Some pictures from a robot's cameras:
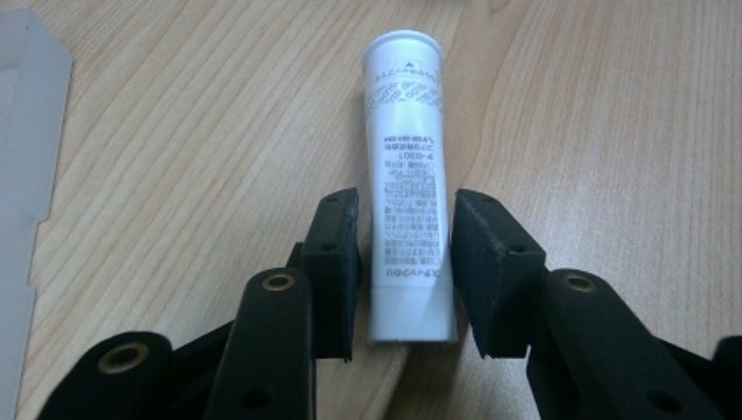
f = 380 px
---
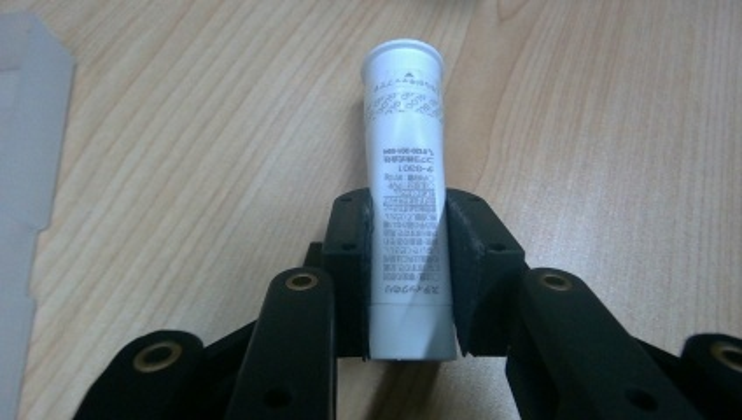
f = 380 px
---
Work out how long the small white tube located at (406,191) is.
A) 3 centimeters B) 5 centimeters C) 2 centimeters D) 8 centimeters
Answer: D)
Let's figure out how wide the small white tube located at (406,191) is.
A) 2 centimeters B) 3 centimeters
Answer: A)
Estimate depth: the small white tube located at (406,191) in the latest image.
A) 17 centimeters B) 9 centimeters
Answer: B)
